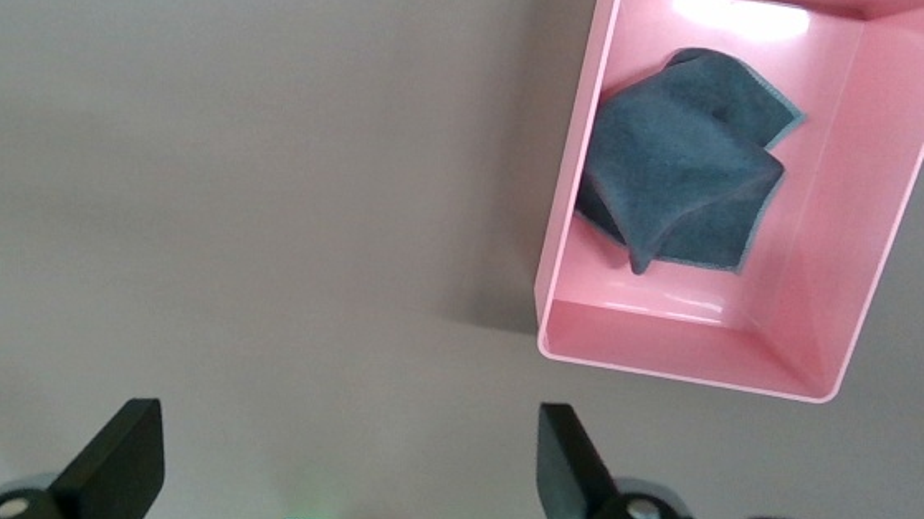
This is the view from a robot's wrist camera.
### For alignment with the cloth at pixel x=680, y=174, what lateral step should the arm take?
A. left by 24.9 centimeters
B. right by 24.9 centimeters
B

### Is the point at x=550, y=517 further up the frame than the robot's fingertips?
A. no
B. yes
A

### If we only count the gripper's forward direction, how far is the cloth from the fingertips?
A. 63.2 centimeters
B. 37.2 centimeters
B

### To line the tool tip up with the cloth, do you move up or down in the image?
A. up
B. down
A

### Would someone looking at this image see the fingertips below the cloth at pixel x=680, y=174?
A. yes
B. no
A

